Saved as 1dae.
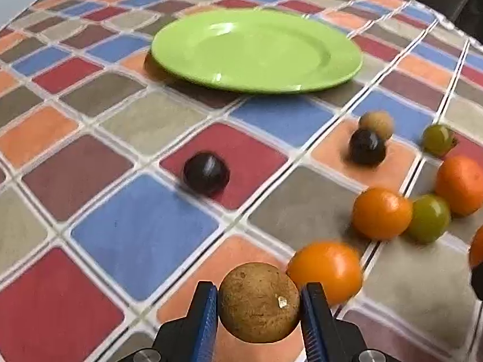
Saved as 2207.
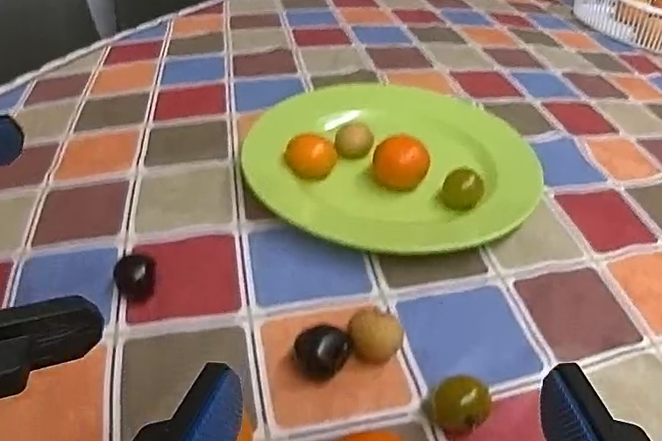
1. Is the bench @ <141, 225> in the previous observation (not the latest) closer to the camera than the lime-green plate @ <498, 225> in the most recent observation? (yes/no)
Yes
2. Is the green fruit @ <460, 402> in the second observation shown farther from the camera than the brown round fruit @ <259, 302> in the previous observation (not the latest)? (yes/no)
Yes
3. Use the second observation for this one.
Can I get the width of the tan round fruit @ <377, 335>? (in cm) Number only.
2.6
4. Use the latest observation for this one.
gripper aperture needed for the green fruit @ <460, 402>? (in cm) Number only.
3.0
